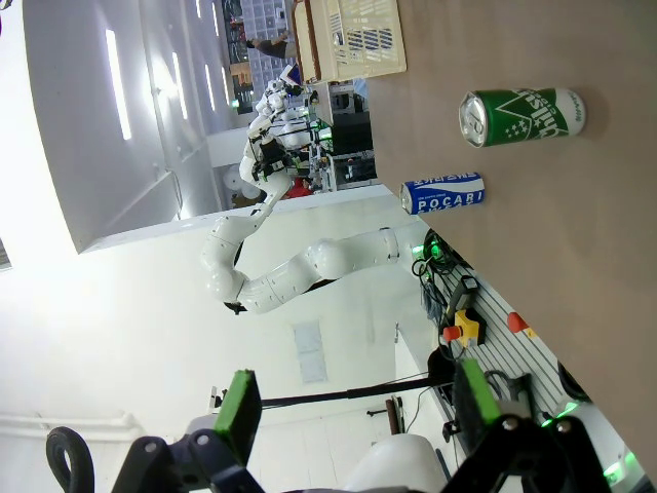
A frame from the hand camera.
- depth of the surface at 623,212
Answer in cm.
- 26.8 cm.
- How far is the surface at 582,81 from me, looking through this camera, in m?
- The camera is 0.276 m from the surface at 582,81.
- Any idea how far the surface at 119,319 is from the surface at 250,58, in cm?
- It's about 598.8 cm.
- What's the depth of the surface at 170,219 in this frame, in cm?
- Maybe 355.3 cm.
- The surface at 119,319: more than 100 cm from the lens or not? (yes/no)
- Yes.
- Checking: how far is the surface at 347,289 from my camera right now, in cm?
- 230.9 cm from the camera.
